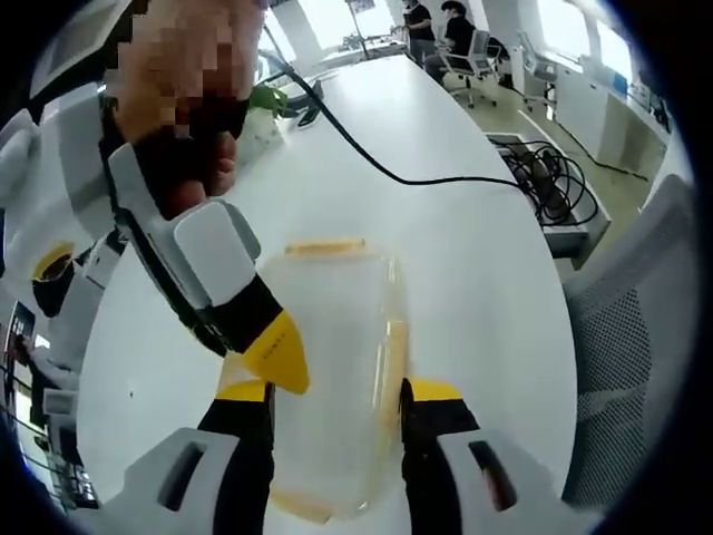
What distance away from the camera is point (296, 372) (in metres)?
0.10

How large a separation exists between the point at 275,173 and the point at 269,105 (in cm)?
18.3

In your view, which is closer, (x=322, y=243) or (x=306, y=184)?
(x=322, y=243)

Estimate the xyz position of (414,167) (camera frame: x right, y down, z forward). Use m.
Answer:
(0.092, -0.147, 0.310)

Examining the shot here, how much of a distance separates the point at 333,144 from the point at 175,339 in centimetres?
45.9

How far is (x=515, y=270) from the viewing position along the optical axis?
0.18 metres

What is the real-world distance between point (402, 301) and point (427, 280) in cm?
3.1

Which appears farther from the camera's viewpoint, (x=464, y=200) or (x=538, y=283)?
(x=464, y=200)

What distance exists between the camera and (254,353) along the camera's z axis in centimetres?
8.4

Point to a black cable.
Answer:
[425, 182]

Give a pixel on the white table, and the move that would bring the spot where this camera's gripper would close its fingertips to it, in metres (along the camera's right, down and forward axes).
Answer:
(479, 290), offset (0.118, -0.032, 0.065)

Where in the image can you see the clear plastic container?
(334, 323)

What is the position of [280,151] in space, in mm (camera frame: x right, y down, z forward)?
(-168, -281, 493)

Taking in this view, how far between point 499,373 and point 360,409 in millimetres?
117

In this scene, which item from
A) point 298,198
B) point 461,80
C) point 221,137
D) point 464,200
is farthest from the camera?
point 461,80

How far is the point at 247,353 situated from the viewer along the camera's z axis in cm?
8.1

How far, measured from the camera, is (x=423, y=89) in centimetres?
49.4

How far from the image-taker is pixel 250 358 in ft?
0.27

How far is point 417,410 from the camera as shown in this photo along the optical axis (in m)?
0.08

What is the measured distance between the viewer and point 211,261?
6.5 centimetres

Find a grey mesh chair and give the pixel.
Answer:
(635, 368)
